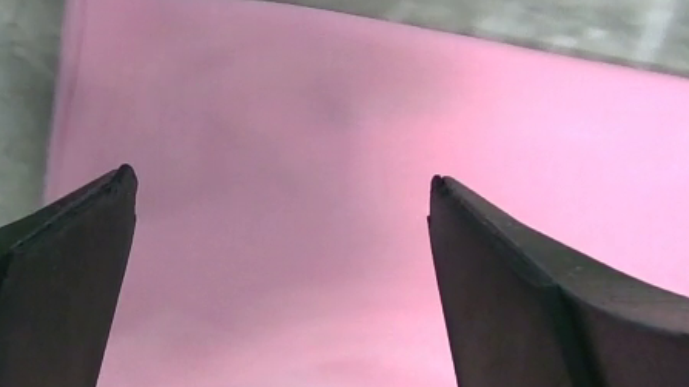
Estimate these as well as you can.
Operator: Along the viewing direction, how far away is the pink cloth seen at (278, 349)? (in millimeters)
Robot: 228 mm.
Operator: Side offset from my fingertips to the pink cloth? (in millimeters)
Robot: Left 4 mm.
